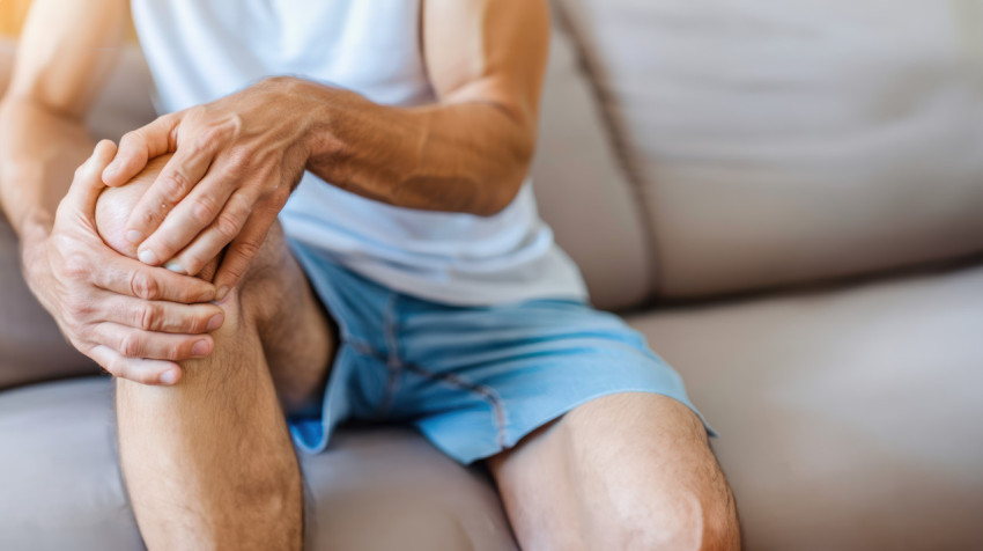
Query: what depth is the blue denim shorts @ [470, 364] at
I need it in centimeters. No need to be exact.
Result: 136 cm
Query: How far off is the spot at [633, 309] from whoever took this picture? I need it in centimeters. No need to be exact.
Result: 180 cm
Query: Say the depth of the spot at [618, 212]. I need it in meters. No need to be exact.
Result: 1.71 m
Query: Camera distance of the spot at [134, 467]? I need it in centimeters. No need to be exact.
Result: 107 cm
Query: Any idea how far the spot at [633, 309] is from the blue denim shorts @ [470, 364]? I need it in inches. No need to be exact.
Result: 20 in
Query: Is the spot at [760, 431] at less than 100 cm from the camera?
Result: Nope
